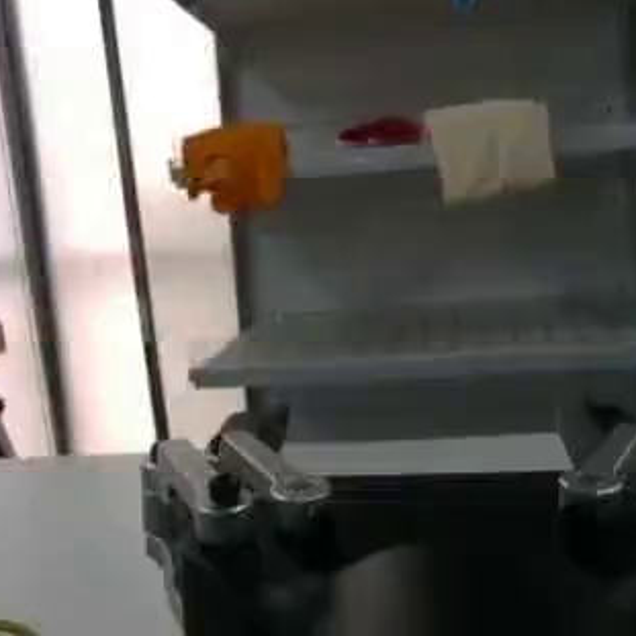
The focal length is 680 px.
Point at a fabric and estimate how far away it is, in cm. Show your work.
Pixel: (489, 135)
Opposite edges: (436, 157), (549, 139)
Size in pixels = √((549 - 436)² + (157 - 139)²) = 114 px
Physical size ≈ 18.7 cm
Distance = focal length · physical size / size in pixels = 680 · 18.7 / 114 = 111.5 cm
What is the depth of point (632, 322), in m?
1.275
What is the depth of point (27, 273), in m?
1.865
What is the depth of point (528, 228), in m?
1.488
